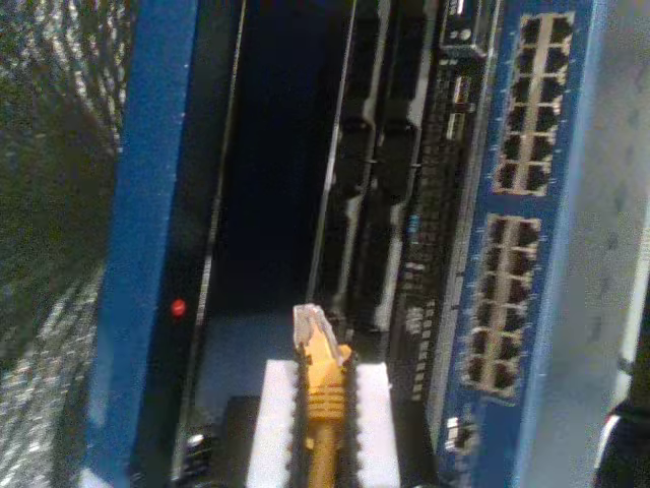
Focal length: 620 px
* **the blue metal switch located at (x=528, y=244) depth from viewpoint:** 30.1 cm
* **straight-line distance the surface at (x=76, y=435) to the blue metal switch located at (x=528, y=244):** 27.5 cm
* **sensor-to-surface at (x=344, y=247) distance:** 34.1 cm
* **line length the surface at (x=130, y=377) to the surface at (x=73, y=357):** 6.0 cm
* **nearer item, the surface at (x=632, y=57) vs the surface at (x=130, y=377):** the surface at (x=632, y=57)
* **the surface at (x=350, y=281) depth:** 33.8 cm
